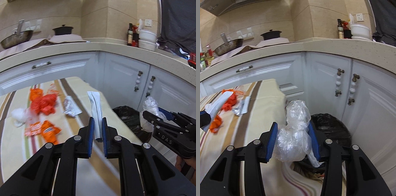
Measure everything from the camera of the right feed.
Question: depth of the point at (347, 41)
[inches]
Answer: I'd say 8.6 in.

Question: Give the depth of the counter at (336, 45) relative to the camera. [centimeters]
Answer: The camera is 27.1 cm from the counter at (336, 45).

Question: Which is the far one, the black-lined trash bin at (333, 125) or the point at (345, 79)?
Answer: The black-lined trash bin at (333, 125) is further away.

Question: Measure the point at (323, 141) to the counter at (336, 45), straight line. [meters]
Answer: roughly 0.320 m

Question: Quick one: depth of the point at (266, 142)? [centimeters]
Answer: The depth is 7.5 cm.

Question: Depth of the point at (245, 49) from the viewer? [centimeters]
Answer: It's roughly 50.7 cm from the lens.

